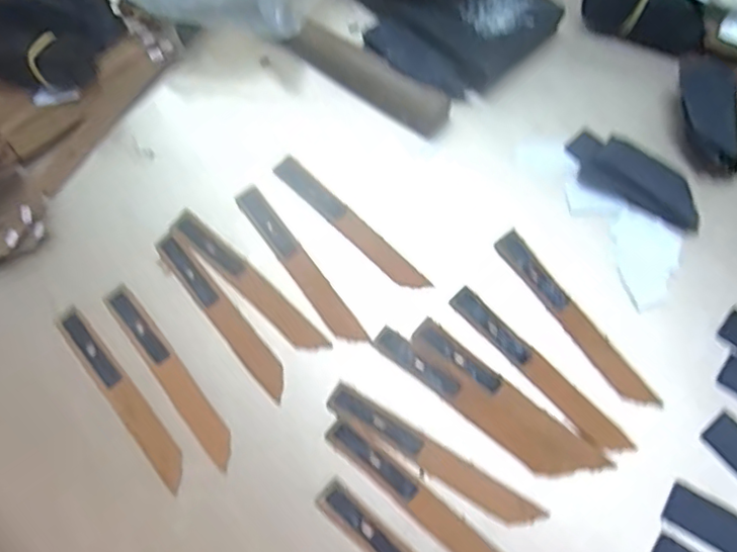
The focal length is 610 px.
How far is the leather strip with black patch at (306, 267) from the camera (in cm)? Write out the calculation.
Opposite edges: (243, 192), (356, 340)
Actual span ≈ 11.4 cm
Apparent span = √((356 - 243)² + (340 - 192)²) = 186 px
Depth = focal length · actual span / apparent span = 610 · 11.4 / 186 = 37.4 cm
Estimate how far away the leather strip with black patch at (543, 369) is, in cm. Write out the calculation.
Opposite edges: (459, 291), (619, 450)
Actual span ≈ 12.6 cm
Apparent span = √((619 - 459)² + (450 - 291)²) = 226 px
Depth = focal length · actual span / apparent span = 610 · 12.6 / 226 = 34.0 cm
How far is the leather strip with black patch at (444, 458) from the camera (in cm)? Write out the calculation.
Opposite edges: (331, 393), (533, 521)
Actual span ≈ 12.8 cm
Apparent span = √((533 - 331)² + (521 - 393)²) = 239 px
Depth = focal length · actual span / apparent span = 610 · 12.8 / 239 = 32.7 cm
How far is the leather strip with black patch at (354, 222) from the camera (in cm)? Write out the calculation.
Opposite edges: (281, 161), (421, 287)
Actual span ≈ 11.8 cm
Apparent span = √((421 - 281)² + (287 - 161)²) = 188 px
Depth = focal length · actual span / apparent span = 610 · 11.8 / 188 = 38.3 cm
